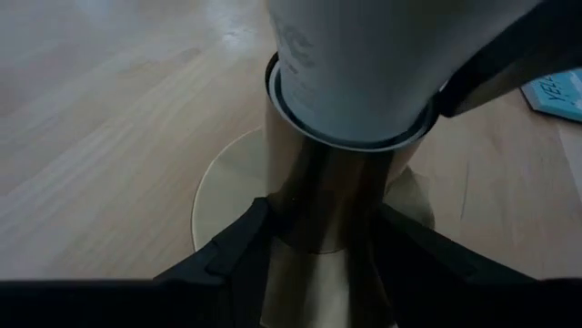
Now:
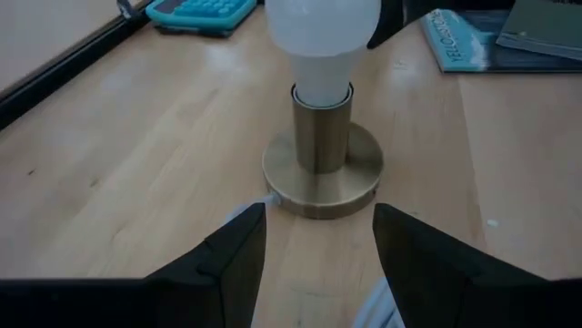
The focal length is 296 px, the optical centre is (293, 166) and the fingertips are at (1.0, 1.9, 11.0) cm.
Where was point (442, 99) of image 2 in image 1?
[539, 154]
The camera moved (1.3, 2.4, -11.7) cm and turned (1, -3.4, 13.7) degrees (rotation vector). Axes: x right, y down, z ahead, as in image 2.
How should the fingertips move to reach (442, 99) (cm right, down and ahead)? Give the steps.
Same point in image 1: (539, 154)
Lens distortion: small
With the camera's turn undone = (539, 154) rotated by (-1, 3.4, -13.7) degrees = (560, 96)
Parallax in x = 560 − 442 = 118 px
Pixels from centre = 560 − 293 = 267 px
Depth = (focal length × move right − pixels from centre × move ahead) / parallax = (296 × 1.3 − 267 × (-11.7)) / 118 = (384.8 − (-3123.9)) / 118 = 3508.7 / 118 = 29.7 cm
Right of the camera ≈ 15.1 cm
Down from the camera ≈ -6.8 cm
From the fingertips = (right, down, depth) − fingertips = (15.1, -6.8, 29.7) − (1.0, 1.9, 11.0) = (14.1, -8.7, 18.7) cm
Would the fingertips close on that exact spot? no
